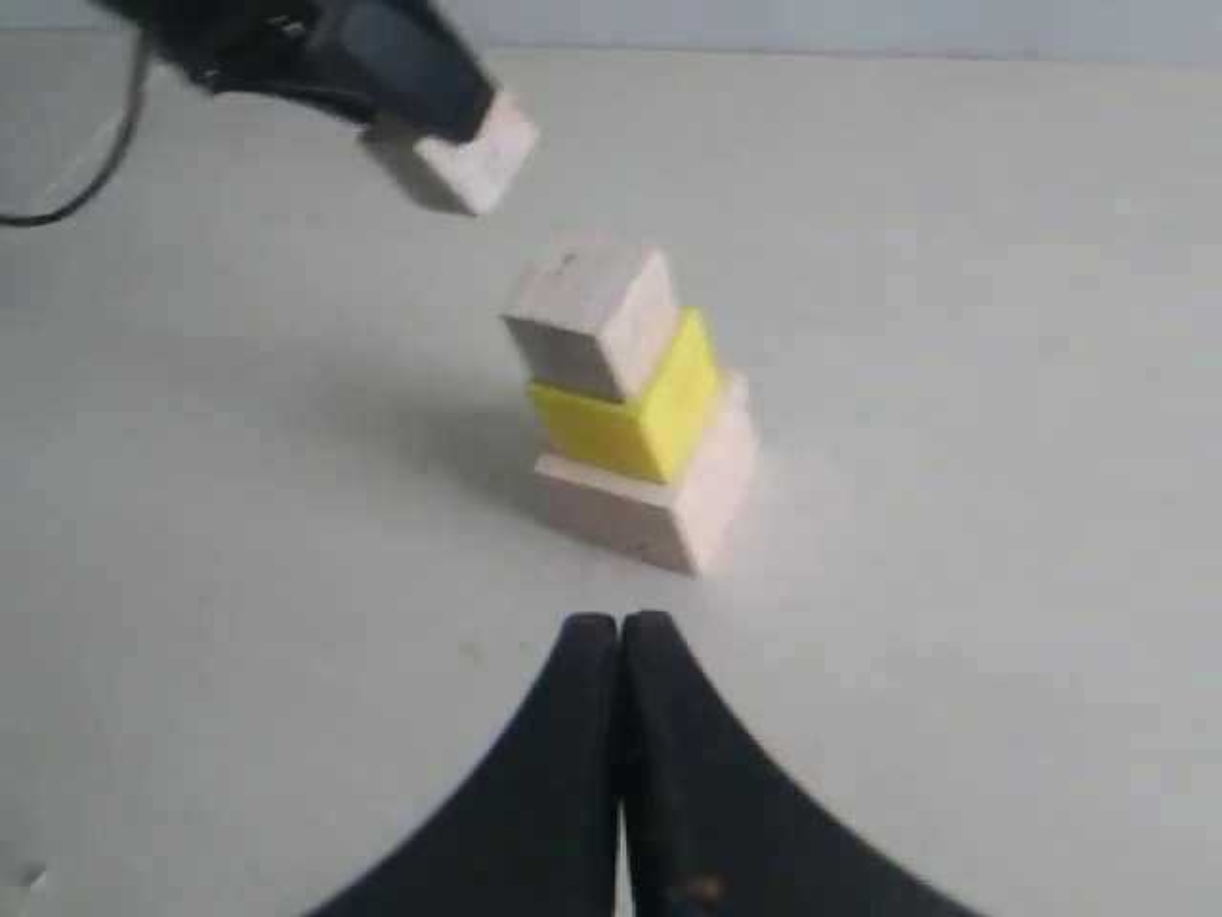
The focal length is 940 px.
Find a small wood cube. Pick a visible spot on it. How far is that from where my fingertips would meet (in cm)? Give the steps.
Where the fingertips would meet: pixel (620, 683), depth ≈ 12.0 cm
Small wood cube: pixel (592, 314), depth ≈ 36.4 cm
Ahead = object depth - fingertip depth = 36.4 - 12.0 = 24.4 cm
Right of the fingertips ≈ -0.7 cm
Down from the fingertips ≈ -7.4 cm
Total distance = √(ahead² + right² + down²) = √(24.4² + (-0.7)² + (-7.4)²) = 25.5 cm
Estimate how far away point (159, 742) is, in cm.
53.1
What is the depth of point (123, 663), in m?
0.567
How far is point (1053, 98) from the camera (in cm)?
61.7
